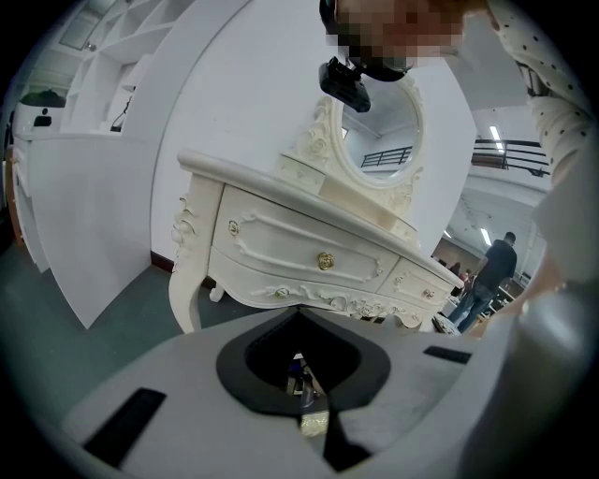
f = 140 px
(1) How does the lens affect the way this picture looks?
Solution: It is a wide fisheye view that bends straight lines and leaves the corners dark.
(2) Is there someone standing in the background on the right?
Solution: Yes, someone in dark clothes.
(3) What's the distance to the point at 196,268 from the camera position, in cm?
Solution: 24.9
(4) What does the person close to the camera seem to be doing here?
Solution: They seem to be using a hand-held gripper near a piece of furniture, though the exact task isn't clear.
